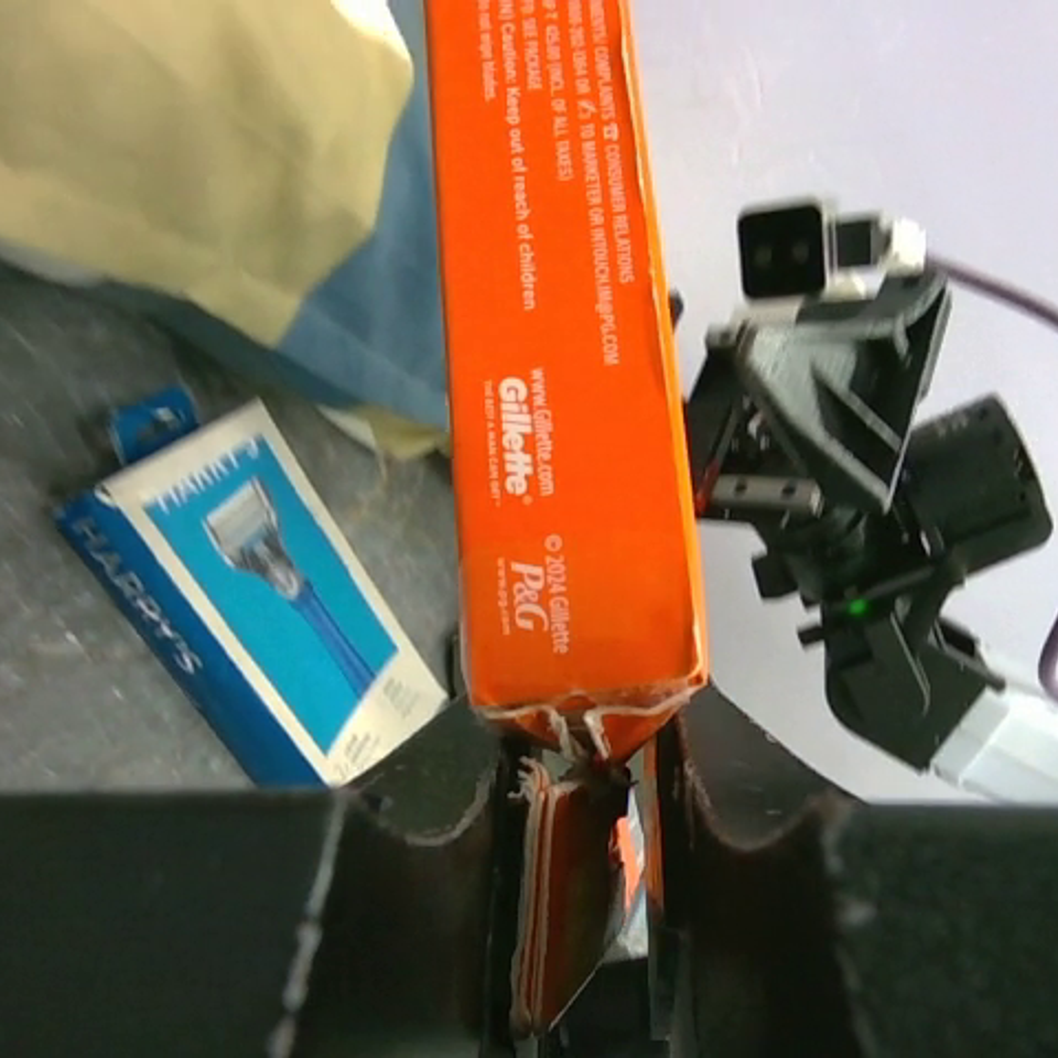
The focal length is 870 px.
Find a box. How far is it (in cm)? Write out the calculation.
Pixel: (583, 583)
Edges: (450, 384), (675, 371)
Apparent size = sqrt((675 - 450)^2 + (384 - 371)^2) = 225 px
Real size: about 2.3 cm
Distance from the camera = focal length * real size / apparent size = 870 * 2.3 / 225 = 8.9 cm
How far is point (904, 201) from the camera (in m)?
0.687
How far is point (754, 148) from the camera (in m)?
0.711
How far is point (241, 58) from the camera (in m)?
0.286
